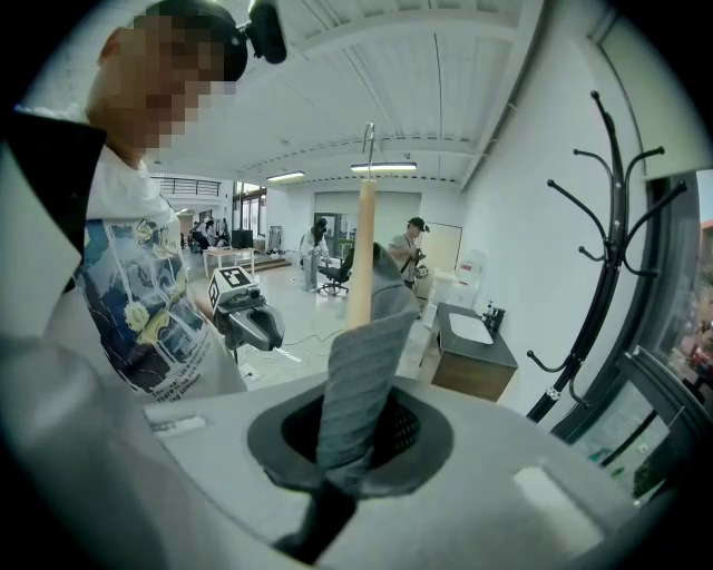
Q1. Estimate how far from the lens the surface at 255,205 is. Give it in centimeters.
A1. 482.9

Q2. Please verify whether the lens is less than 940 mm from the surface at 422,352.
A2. no

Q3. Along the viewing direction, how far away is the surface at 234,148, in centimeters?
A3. 236.0

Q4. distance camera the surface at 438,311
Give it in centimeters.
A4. 134.1

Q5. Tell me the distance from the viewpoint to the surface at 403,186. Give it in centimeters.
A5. 388.0

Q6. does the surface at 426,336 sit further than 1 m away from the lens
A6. yes

